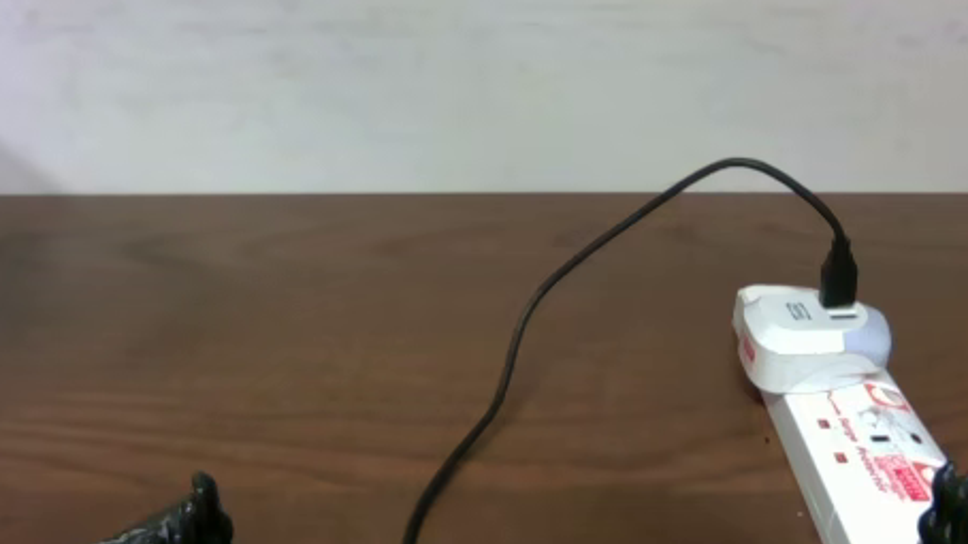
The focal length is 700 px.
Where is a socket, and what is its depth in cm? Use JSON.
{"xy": [862, 466], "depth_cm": 30.0}
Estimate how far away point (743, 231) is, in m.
0.556
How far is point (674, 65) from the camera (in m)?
0.565
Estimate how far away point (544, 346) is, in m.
0.421
